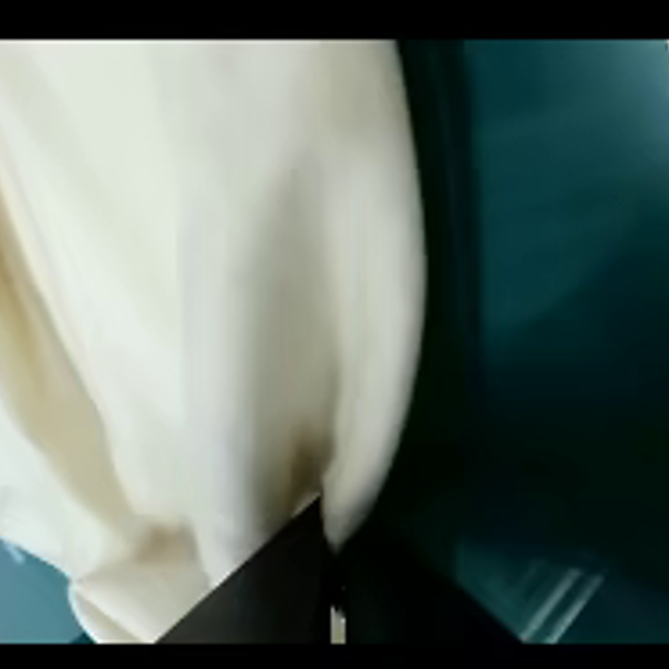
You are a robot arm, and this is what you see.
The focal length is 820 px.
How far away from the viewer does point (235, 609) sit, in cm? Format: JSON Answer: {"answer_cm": 11.2}
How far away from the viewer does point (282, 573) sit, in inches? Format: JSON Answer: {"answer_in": 4.9}
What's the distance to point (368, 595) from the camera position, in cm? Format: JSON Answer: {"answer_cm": 12.0}
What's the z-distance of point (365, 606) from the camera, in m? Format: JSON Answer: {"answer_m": 0.117}
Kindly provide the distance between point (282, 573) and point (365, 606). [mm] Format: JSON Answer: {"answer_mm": 15}
